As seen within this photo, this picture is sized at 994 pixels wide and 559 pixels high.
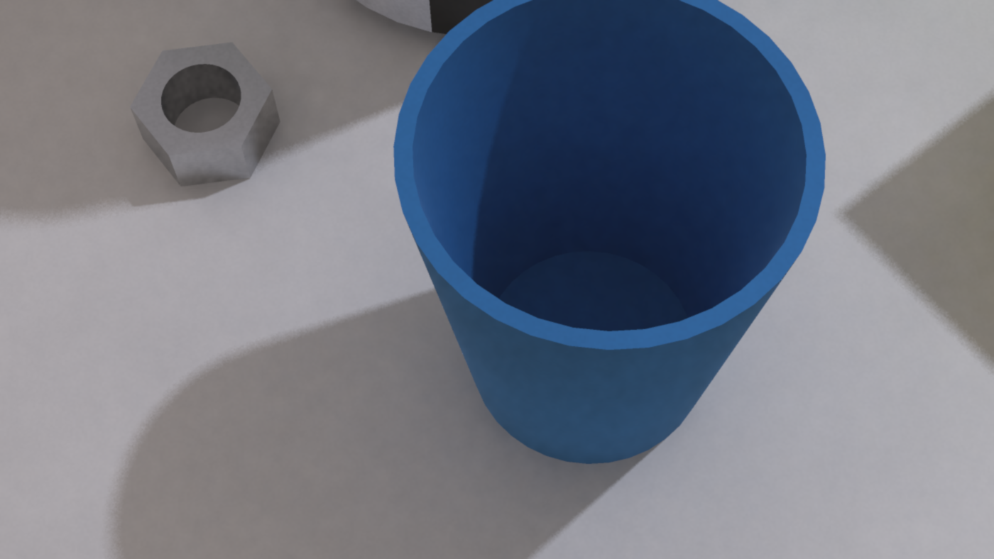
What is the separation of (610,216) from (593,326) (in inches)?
0.89

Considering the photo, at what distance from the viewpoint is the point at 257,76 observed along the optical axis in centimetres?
34.8

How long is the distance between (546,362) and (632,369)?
0.014 m

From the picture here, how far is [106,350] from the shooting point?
337 millimetres

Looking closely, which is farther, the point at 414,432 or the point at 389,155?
the point at 389,155

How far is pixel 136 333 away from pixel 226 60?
61 millimetres

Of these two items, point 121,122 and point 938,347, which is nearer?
point 938,347

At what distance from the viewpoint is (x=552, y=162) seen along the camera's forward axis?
0.313 m

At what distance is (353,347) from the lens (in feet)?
1.103

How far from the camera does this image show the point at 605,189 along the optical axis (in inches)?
12.66

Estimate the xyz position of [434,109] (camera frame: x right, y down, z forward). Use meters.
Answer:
(-0.010, -0.028, 0.272)

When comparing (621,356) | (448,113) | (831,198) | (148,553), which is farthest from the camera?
(831,198)

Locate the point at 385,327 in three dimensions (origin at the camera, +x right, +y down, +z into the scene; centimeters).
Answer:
(-2.3, 1.0, 33.8)

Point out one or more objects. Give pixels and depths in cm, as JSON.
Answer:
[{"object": "nut", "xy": [195, 84], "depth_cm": 35.5}]

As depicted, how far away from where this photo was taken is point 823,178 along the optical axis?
0.258m

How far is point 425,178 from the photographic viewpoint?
0.272 metres

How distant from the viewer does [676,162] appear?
0.306 meters

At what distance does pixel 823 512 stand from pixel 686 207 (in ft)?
0.213
